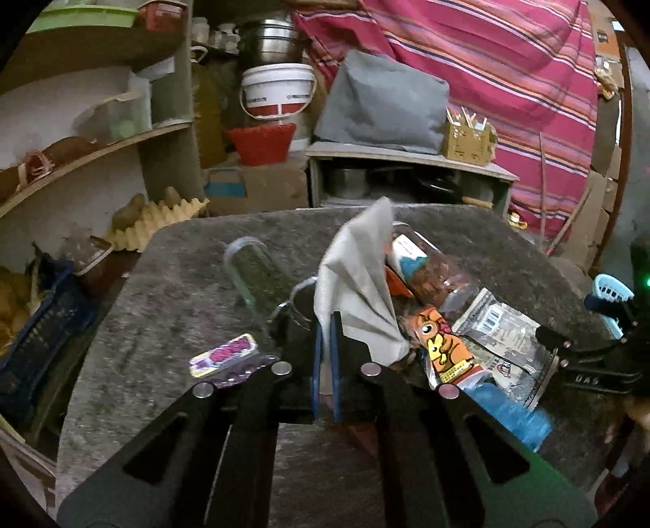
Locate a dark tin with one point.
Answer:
(298, 321)

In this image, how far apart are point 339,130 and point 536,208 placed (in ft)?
4.086

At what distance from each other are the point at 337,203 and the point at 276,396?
2.847 feet

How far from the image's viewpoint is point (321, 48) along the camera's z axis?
0.848 metres

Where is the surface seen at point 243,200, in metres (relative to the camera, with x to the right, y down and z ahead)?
(-0.255, -0.184, 0.740)

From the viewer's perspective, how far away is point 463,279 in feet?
0.780

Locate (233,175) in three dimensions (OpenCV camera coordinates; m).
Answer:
(-0.282, -0.258, 0.712)

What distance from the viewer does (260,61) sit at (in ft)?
2.350

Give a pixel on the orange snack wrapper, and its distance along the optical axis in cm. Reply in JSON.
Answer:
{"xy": [445, 345], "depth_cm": 17.7}

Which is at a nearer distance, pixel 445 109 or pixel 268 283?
pixel 268 283

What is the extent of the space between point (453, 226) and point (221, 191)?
670 millimetres

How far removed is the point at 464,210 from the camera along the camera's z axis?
1.555 ft

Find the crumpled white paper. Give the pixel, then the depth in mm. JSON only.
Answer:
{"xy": [357, 280], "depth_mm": 132}

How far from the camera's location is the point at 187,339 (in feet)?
0.746

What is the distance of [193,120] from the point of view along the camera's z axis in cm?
59.1

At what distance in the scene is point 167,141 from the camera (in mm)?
626

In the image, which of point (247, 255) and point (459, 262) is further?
point (459, 262)

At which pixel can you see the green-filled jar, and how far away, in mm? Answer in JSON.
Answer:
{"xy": [254, 272], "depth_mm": 252}

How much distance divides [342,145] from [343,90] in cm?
21.8

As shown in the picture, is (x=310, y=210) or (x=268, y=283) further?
(x=310, y=210)

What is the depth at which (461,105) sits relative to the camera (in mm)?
890
